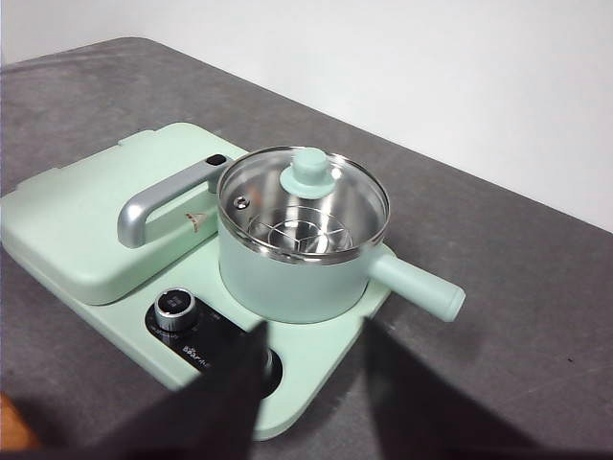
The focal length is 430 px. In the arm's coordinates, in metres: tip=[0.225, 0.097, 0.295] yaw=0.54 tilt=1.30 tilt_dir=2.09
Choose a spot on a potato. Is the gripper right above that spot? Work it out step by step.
Potato: at (11, 425)
Going straight down, the gripper lands: below the image
Gap right in the image ≈ -0.194 m
Gap up in the image ≈ 0.078 m
Image right, in the arm's axes = (cos(yaw), sin(yaw)) = (cos(0.54), sin(0.54)) = (0.858, 0.514)
Image up, in the arm's axes = (-sin(yaw), cos(yaw)) = (-0.514, 0.858)
Move = gap right * image right + gap up * image up = -0.194 * (0.858, 0.514) + 0.078 * (-0.514, 0.858) = (-0.207, -0.033) m
New position = tip + move = (0.225, 0.097) + (-0.207, -0.033) = (0.018, 0.064) m
Length of the move = sqrt((-0.207)^2 + (-0.033)^2) = 0.210 m
Lined up (within 0.02 m)? 0.210 >= 0.02, so no
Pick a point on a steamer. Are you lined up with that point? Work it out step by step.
Steamer: at (288, 278)
Going straight down, the gripper lands: below the image
Gap right in the image ≈ -0.007 m
Gap up in the image ≈ 0.175 m
Image right, in the arm's axes = (cos(yaw), sin(yaw)) = (cos(0.54), sin(0.54)) = (0.858, 0.514)
Image up, in the arm's axes = (-sin(yaw), cos(yaw)) = (-0.514, 0.858)
Move = gap right * image right + gap up * image up = -0.007 * (0.858, 0.514) + 0.175 * (-0.514, 0.858) = (-0.096, 0.147) m
New position = tip + move = (0.225, 0.097) + (-0.096, 0.147) = (0.129, 0.244) m
Length of the move = sqrt((-0.096)^2 + 0.147^2) = 0.176 m
Lined up (within 0.02 m)? 0.176 >= 0.02, so no
